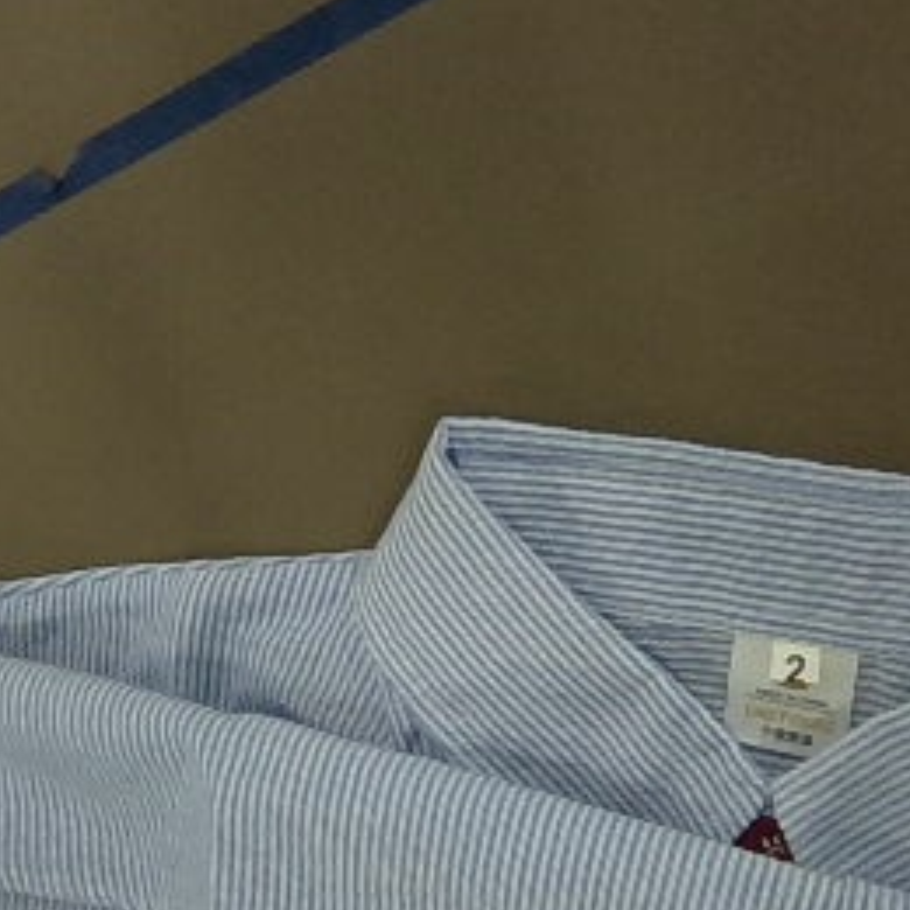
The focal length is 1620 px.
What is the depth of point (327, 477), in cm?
36.1
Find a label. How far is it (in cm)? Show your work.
Position in the image: (789, 694)
Opposite edges: (729, 687), (847, 704)
Span in pixels = √((847 − 729)² + (704 − 687)²) = 119 px
Real span ≈ 2.4 cm
Distance = focal length × real span / span in pixels = 1620 × 2.4 / 119 = 32.7 cm
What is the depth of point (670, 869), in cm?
33.5
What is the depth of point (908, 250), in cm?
31.1
